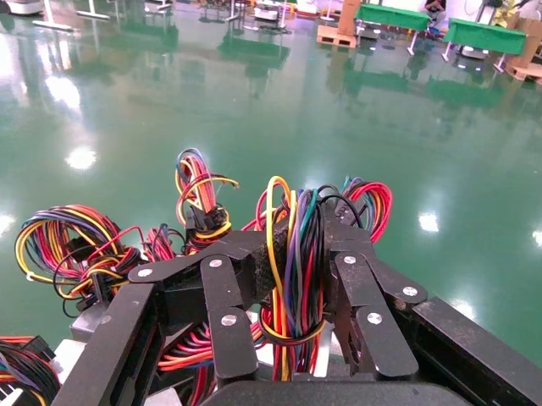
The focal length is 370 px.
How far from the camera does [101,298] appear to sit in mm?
287

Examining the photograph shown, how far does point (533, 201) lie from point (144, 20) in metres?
4.98

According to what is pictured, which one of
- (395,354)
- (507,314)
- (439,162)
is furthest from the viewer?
(439,162)

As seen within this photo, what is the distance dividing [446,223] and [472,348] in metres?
2.22

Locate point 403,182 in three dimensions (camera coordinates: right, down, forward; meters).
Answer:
(0.870, -0.136, 2.384)

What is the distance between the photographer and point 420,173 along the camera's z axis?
2.48m

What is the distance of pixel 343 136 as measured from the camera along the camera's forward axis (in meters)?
2.84

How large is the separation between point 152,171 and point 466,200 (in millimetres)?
1947

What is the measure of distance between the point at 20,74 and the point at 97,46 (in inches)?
39.61

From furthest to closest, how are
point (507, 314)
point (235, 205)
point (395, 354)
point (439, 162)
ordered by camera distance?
point (439, 162), point (235, 205), point (507, 314), point (395, 354)

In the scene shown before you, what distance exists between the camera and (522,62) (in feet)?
16.31

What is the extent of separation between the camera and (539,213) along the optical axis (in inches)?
86.96

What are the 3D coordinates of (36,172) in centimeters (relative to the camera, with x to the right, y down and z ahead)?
(-129.6, -16.7, 209.6)

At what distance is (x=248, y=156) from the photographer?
2.49 meters

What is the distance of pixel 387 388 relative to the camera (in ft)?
0.21

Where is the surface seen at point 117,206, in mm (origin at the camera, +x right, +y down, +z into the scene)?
(-794, 20, 1948)

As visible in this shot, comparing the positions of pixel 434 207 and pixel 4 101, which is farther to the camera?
pixel 4 101

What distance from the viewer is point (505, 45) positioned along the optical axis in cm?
484.8

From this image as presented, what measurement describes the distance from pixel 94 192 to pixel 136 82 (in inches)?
64.60

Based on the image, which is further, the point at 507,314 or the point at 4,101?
the point at 4,101

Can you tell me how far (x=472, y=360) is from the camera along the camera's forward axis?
0.08 metres

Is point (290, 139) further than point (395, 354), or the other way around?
point (290, 139)

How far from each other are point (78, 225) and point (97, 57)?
396.4cm
